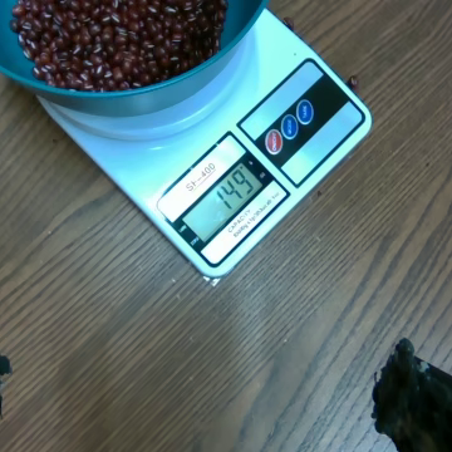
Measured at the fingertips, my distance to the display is 170 mm.
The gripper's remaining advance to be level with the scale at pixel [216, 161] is 176 mm.
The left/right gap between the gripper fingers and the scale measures 14 mm to the right.
